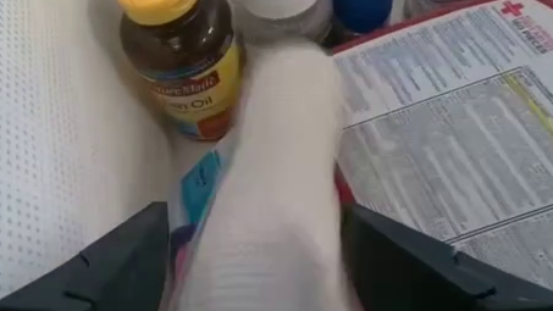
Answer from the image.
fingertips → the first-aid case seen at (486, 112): 0.144 m
